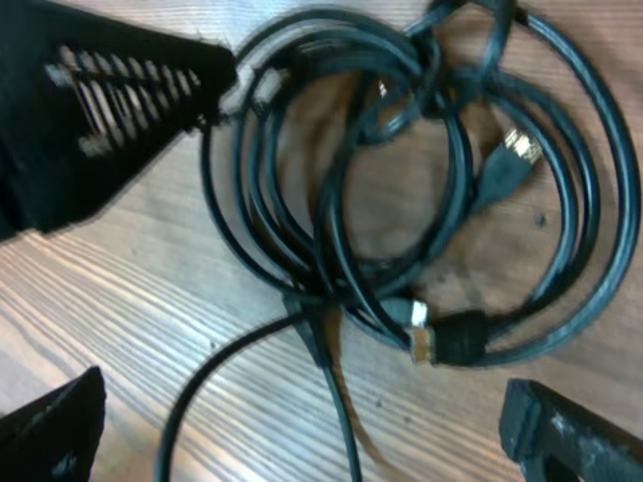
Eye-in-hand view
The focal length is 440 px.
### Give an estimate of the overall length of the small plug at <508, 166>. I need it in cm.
3.6 cm

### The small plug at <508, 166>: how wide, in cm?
1.6 cm

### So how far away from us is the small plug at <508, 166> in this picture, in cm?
17.1 cm

